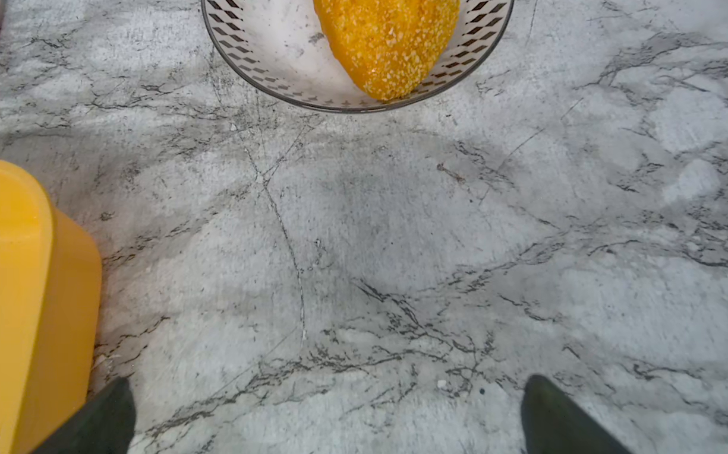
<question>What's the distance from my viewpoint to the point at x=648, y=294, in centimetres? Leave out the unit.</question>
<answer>23.4</answer>
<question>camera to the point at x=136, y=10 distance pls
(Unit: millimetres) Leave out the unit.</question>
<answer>296</answer>
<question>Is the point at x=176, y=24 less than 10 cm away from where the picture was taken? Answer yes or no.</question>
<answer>No.</answer>
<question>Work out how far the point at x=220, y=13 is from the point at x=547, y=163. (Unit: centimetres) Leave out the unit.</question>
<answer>23.4</answer>
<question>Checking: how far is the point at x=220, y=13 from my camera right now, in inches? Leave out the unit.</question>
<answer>10.0</answer>
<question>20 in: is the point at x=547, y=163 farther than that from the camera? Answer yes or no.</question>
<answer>No.</answer>
